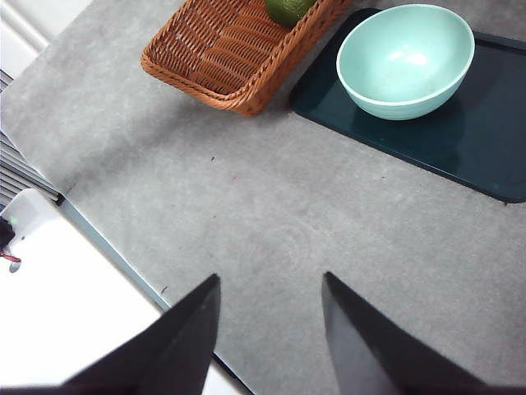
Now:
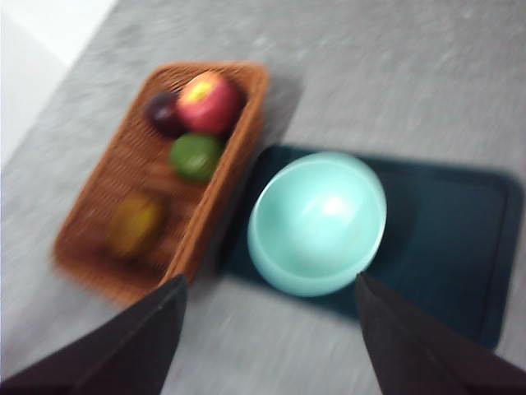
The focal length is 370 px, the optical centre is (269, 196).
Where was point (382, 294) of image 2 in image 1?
on the gripper
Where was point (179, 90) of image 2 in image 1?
out of view
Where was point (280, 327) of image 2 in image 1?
[336, 156]
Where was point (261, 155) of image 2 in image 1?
[352, 16]
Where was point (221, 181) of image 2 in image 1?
[316, 17]
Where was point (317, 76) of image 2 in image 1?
out of view
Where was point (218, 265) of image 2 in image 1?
[288, 102]
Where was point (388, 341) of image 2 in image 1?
on the gripper
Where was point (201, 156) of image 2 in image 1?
out of view
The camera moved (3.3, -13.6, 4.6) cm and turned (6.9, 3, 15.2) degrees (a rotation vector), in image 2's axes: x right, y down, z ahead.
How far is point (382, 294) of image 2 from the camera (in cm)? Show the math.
In image 1: it moves with the camera, so can't triangulate
Depth by eye ≈ 10.3 cm
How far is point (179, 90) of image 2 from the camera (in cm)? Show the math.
In image 1: out of view, so can't triangulate
Depth by eye ≈ 49.8 cm
